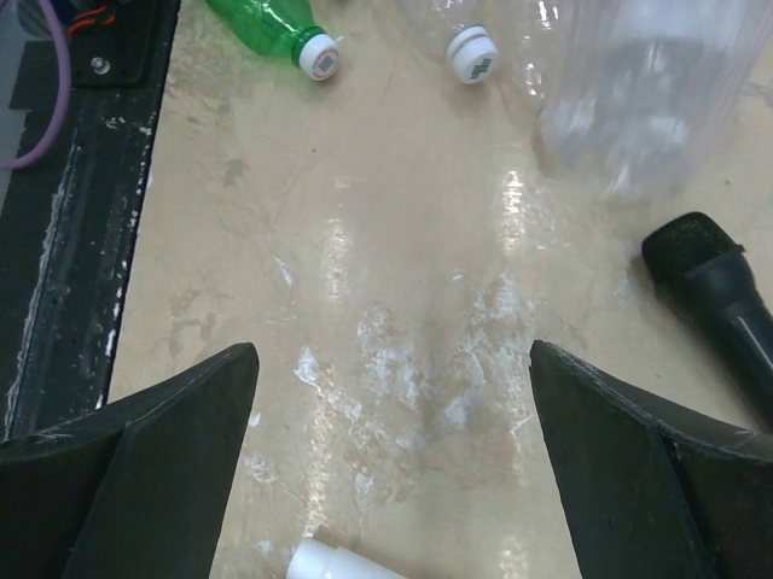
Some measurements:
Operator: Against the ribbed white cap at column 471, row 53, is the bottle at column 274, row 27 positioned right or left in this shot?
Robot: left
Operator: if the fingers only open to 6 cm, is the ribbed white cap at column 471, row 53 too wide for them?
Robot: no
